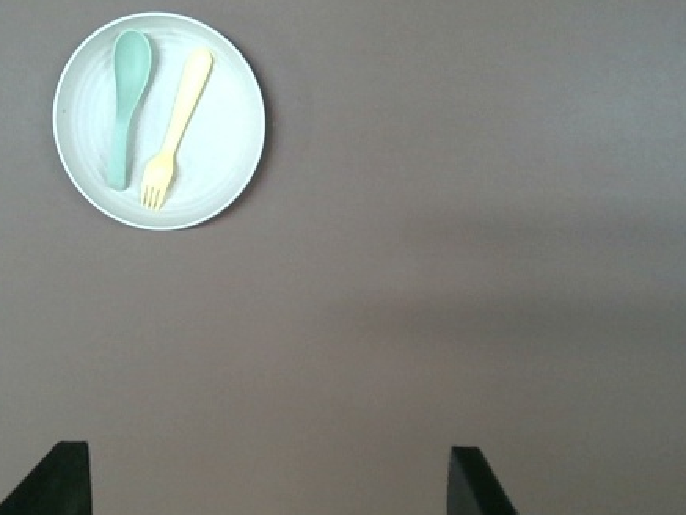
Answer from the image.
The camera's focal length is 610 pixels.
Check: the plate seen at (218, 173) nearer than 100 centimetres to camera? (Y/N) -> Y
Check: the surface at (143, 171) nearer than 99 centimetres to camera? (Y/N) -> Y
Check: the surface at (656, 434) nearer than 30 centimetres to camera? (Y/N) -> N
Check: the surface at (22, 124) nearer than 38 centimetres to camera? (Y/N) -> N
